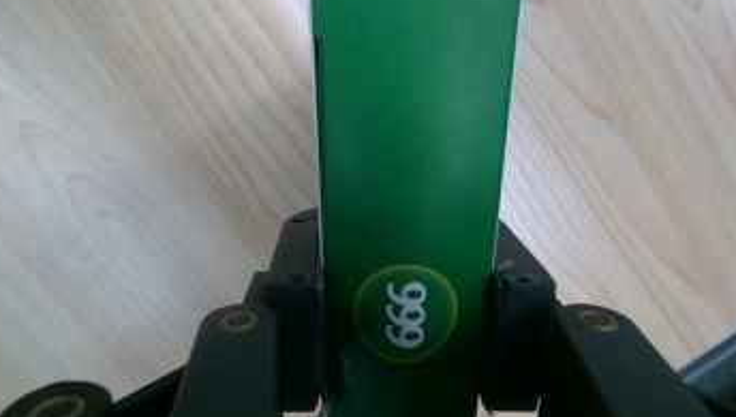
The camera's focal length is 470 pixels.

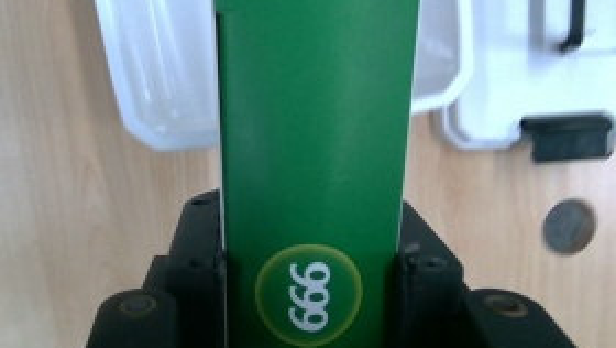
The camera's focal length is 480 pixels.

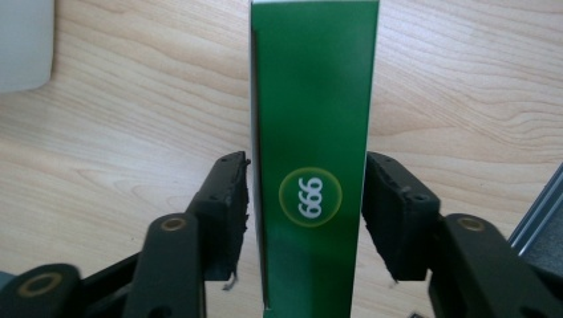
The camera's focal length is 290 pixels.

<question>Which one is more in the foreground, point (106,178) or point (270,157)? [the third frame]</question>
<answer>Point (270,157) is closer.</answer>
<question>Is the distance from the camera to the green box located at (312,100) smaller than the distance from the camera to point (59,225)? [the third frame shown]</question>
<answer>yes</answer>
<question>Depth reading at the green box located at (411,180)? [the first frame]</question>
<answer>I'd estimate 3.0 inches.</answer>
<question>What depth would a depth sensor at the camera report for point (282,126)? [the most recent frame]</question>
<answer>Roughly 2.9 inches from the viewpoint.</answer>
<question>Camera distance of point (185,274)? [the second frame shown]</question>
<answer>Somewhere near 3.0 inches.</answer>
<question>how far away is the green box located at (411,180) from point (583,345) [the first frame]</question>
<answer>They're about 1.4 inches apart.</answer>
